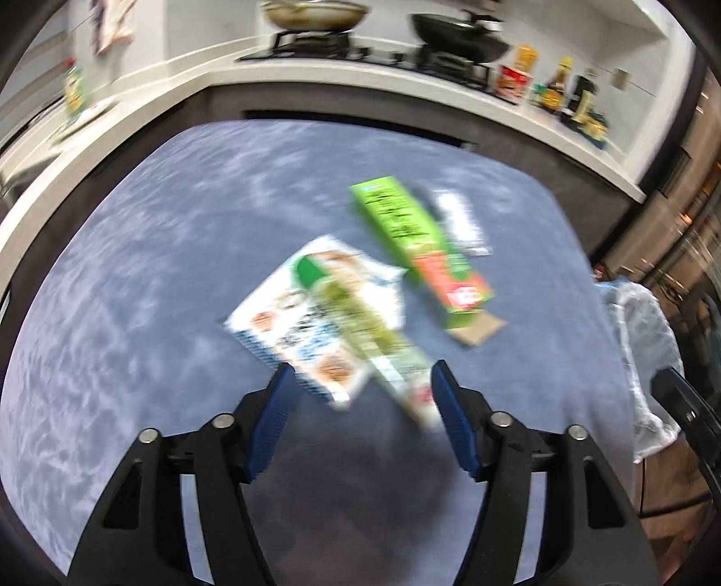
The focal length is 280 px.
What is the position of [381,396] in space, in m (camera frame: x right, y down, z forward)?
(0.012, 0.064, 0.163)

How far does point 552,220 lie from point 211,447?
43.2 centimetres

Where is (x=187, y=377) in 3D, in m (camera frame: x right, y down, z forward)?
(-0.114, 0.055, 0.151)

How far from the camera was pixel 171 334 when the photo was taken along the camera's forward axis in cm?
16.5

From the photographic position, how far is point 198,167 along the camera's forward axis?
0.952 ft

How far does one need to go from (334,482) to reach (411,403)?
66 mm

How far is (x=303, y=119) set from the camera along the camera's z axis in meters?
0.563

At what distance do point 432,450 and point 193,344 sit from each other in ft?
0.562

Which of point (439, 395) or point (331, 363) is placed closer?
point (439, 395)

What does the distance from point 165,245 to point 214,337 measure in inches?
4.70

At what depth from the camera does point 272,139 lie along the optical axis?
33.9 centimetres

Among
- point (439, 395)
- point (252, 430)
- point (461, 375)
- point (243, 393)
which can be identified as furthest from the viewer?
point (461, 375)

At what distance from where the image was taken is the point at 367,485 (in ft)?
0.425

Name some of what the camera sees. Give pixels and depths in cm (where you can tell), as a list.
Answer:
- flat printed wrapper (289, 311): 18.5 cm
- crumpled clear wrapper (460, 221)
- long green tube (374, 334): 16.8 cm
- green carton (419, 248): 19.8 cm

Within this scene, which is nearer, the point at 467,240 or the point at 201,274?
the point at 201,274

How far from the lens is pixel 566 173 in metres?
0.563

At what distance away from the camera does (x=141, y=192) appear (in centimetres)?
25.8

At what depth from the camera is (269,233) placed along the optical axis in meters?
0.230
